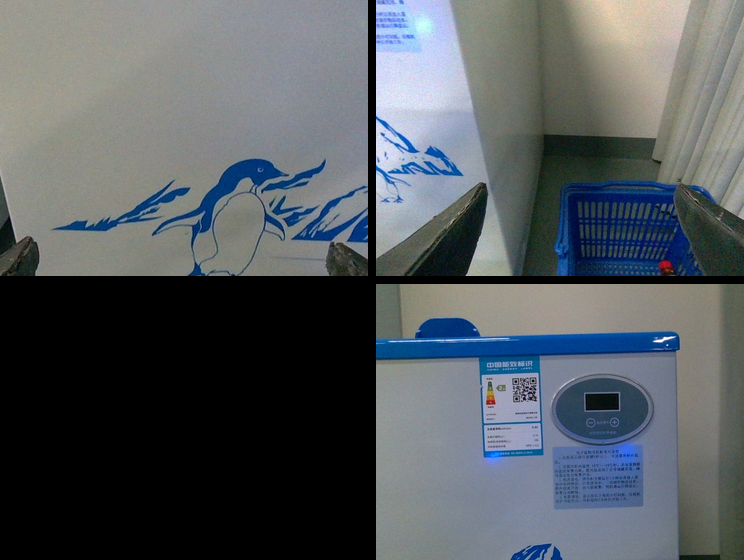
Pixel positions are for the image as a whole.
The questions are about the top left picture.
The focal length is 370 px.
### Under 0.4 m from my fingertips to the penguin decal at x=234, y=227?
yes

